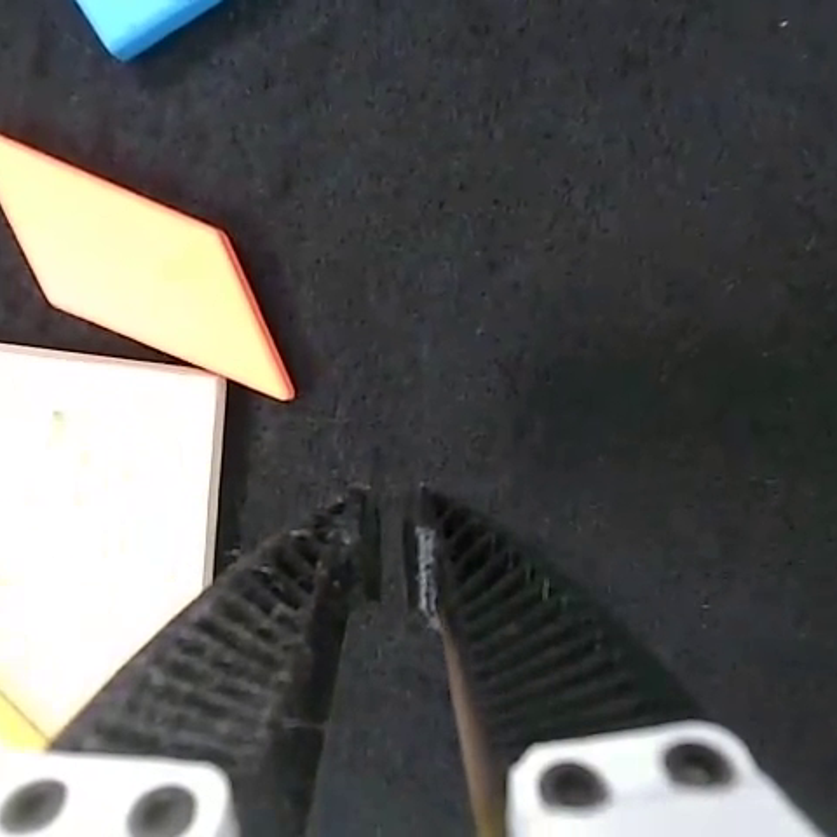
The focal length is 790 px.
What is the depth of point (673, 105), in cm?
15.5
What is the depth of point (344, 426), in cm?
16.5
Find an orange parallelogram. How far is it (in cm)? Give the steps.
Pixel: (129, 262)
Opposite edges: (101, 326), (155, 201)
Apparent size = √((155 - 101)² + (326 - 201)²) = 136 px
Actual size ≈ 2.8 cm
Distance = focal length · actual size / apparent size = 790 · 2.8 / 136 = 16.3 cm
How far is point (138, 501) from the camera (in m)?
0.166
